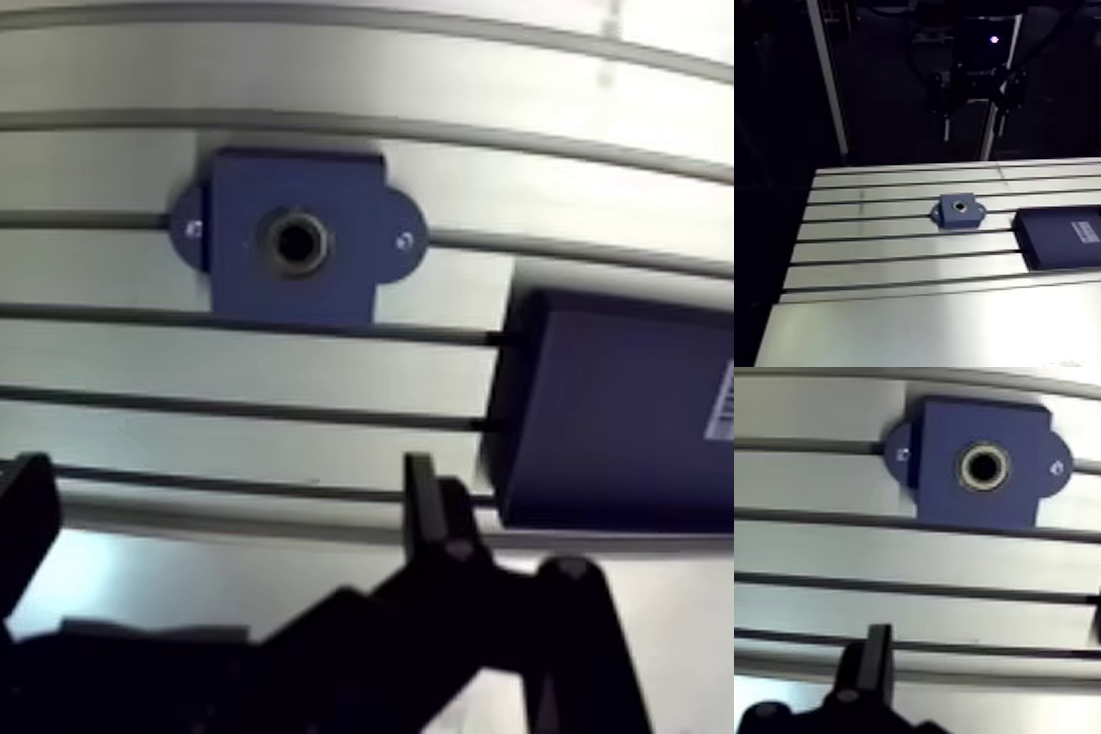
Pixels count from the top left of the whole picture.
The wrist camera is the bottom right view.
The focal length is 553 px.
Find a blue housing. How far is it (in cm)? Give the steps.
Position in the image: (945, 478)
Endpoints: (882, 455), (1072, 470)
Size in the image = √((1072 − 882)² + (470 − 455)²) = 191 px
Real size ≈ 12.0 cm
Depth = focal length × real size / size in the image = 553 × 12.0 / 191 = 34.7 cm
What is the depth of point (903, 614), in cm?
40.0
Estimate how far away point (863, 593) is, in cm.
39.2
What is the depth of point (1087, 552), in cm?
37.6
